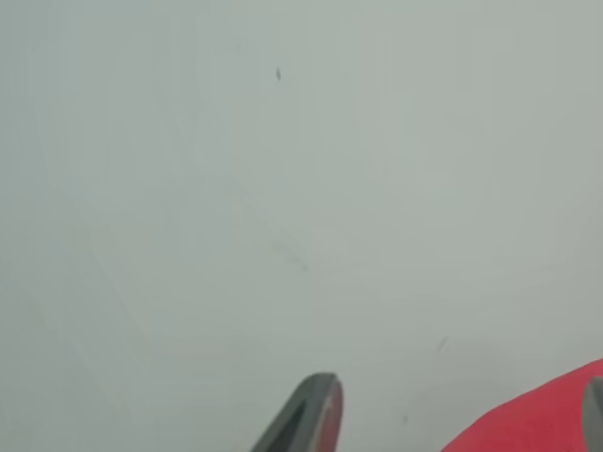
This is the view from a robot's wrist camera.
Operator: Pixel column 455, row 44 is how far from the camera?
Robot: I'd estimate 57.3 centimeters.
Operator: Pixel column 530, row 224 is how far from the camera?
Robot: I'd estimate 60.1 centimeters.
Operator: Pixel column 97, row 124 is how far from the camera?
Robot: I'd estimate 59.7 centimeters.
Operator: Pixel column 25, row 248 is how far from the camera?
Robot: I'd estimate 61.9 centimeters.
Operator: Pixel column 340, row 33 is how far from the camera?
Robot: I'd estimate 57.7 centimeters.
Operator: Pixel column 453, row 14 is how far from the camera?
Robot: I'd estimate 56.8 centimeters.
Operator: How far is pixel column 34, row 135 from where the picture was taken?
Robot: Close to 60.1 centimeters.
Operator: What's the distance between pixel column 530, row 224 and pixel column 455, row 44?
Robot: Straight line: 18.1 centimeters.
